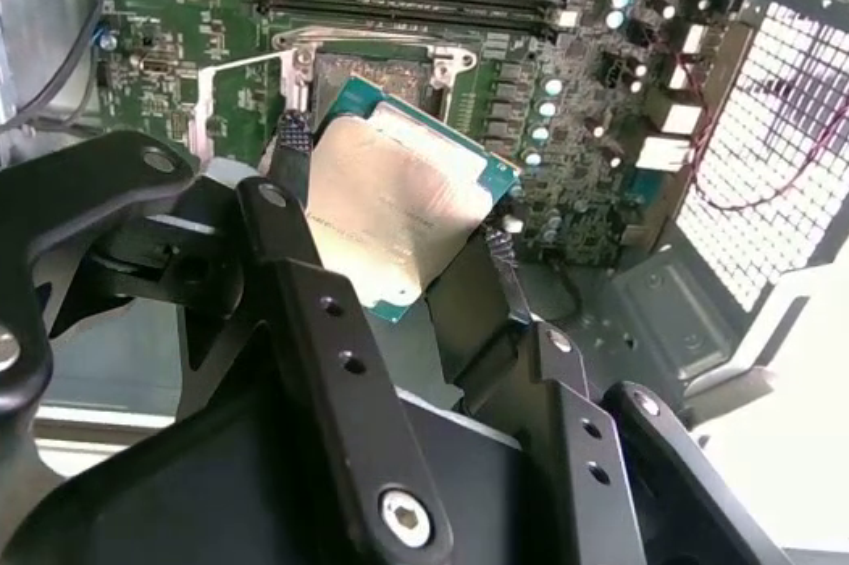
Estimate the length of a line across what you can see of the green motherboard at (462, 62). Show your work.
Actual span ≈ 27.7 cm
Endpoints: (112, 48), (659, 70)
Span in the image = sqrt((659 - 112)^2 + (70 - 48)^2) = 547 px
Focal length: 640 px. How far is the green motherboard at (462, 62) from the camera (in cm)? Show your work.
Depth = focal length * actual span / span in the image = 640 * 27.7 / 547 = 32.4 cm
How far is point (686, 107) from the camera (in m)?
0.305
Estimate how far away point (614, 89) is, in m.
0.327
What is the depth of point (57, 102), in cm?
35.6
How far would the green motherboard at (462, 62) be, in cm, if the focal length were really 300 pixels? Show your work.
Depth = focal length * actual span / span in the image = 300 * 27.7 / 547 = 15.2 cm
